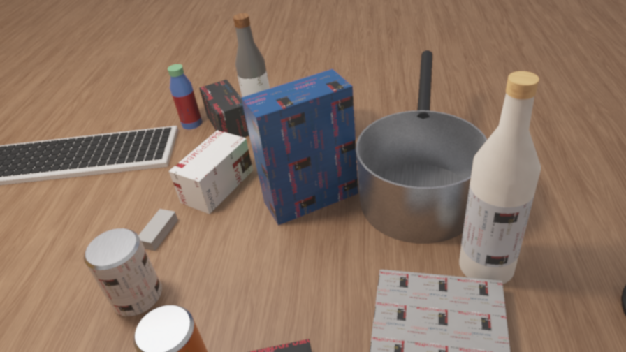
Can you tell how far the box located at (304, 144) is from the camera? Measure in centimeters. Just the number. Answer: 73.0
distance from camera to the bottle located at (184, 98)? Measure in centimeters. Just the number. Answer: 100.9
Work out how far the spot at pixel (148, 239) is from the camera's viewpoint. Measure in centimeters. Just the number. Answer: 77.8
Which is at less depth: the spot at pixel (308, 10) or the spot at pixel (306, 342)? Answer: spot at pixel (306, 342)
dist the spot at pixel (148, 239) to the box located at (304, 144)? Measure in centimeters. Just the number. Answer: 29.6
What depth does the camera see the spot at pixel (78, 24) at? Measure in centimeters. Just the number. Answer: 163.1
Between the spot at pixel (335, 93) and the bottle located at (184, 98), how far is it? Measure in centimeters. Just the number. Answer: 43.1
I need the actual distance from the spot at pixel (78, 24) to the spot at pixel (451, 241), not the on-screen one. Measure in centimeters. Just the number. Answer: 147.0
